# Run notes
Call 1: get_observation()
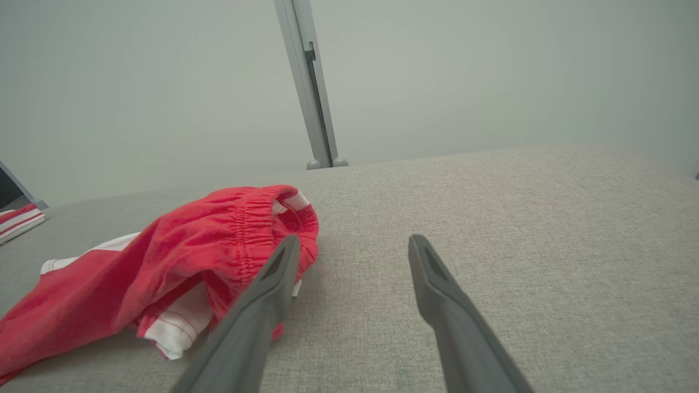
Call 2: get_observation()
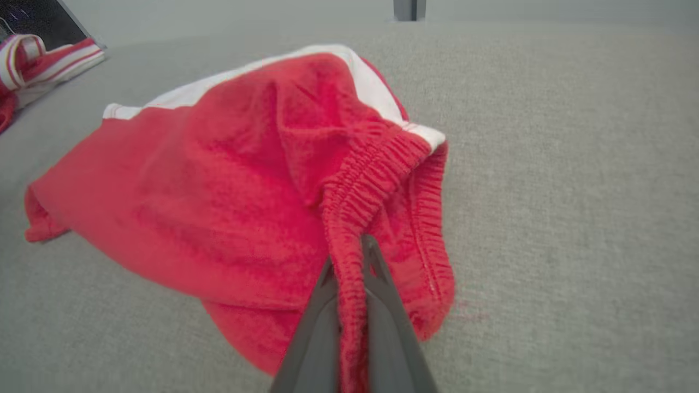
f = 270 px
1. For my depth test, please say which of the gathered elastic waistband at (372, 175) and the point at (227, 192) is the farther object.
The more distant is the point at (227, 192).
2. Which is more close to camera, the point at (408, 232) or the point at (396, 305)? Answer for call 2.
The point at (396, 305), it seems.
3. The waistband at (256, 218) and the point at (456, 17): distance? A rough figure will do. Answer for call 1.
approx 59 centimeters
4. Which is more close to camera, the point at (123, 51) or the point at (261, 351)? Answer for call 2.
That's the point at (261, 351).
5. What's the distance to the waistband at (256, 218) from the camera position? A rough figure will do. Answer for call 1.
15 centimeters or so.
